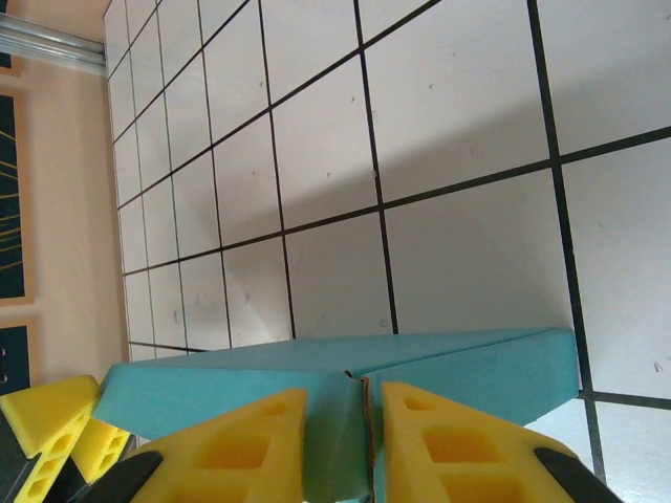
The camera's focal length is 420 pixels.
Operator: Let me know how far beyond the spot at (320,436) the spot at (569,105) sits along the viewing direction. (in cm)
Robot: I'd say 8.4 centimeters.
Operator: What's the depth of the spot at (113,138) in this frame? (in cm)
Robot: Maybe 62.3 centimeters.
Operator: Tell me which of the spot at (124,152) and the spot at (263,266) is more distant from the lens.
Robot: The farther one is the spot at (124,152).
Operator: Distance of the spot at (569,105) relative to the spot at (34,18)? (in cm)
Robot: Roughly 76.7 centimeters.
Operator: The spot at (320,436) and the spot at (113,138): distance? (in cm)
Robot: I'd say 66.5 centimeters.
